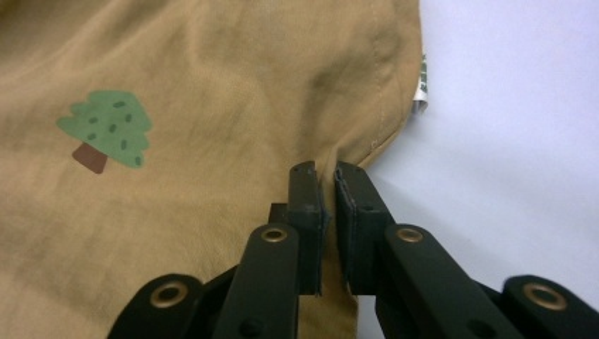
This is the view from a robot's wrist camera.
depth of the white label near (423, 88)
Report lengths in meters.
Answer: 0.117 m.
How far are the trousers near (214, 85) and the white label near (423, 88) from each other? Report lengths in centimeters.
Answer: 8.3 cm.
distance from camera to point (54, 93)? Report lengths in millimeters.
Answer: 128 mm.
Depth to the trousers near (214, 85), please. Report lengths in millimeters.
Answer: 126 mm.
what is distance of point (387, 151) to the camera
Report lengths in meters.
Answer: 0.117 m.
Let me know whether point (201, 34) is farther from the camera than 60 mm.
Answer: Yes.
